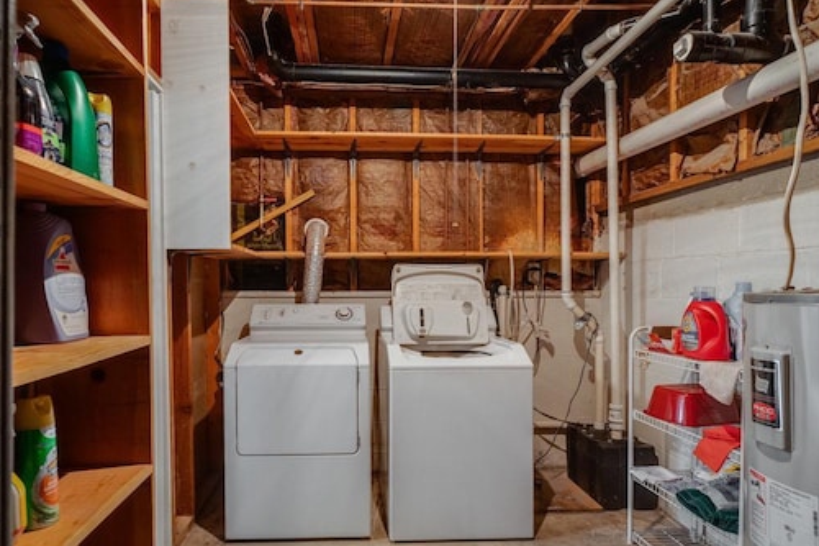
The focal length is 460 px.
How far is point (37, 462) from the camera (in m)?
0.872
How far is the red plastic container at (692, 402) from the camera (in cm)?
179.3
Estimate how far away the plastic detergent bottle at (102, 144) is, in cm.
101.7
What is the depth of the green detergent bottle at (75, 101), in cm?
95.9
